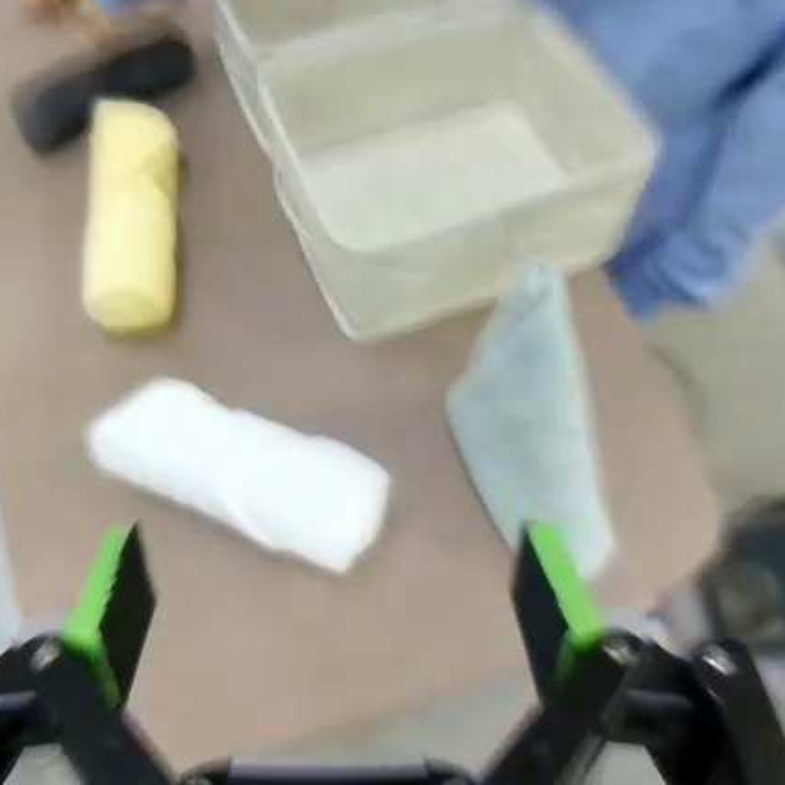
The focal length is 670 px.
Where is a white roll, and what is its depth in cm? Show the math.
Location: (306, 497)
Edge pixels: (99, 417), (381, 525)
Size in pixels = √((381 - 99)² + (525 - 417)²) = 302 px
Physical size ≈ 22.6 cm
Distance = focal length · physical size / size in pixels = 670 · 22.6 / 302 = 50.1 cm
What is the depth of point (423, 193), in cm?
63.5
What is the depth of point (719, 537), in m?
0.495
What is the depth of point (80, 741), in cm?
7.5
